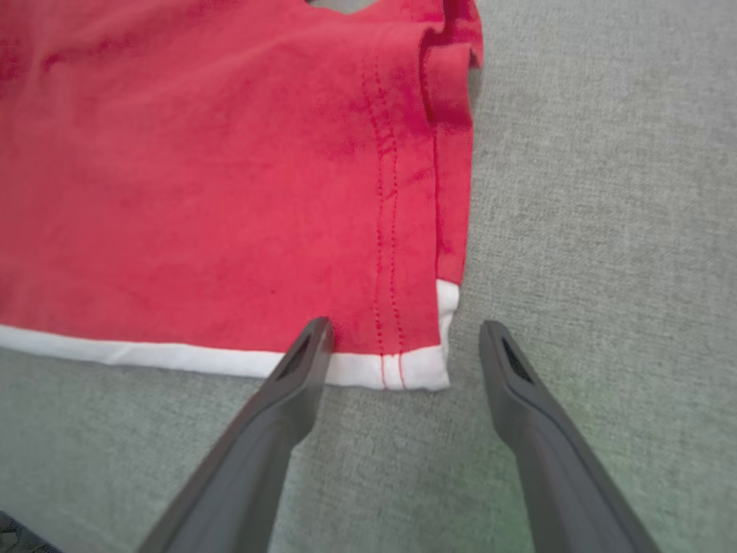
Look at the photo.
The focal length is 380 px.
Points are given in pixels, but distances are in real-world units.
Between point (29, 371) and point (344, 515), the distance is 12.1 centimeters.
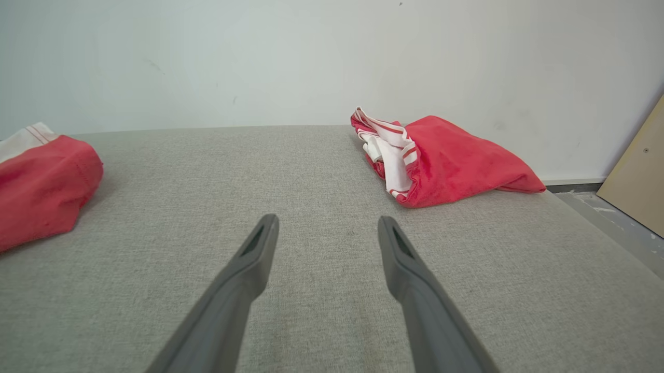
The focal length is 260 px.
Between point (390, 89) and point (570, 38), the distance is 46.0 centimeters.
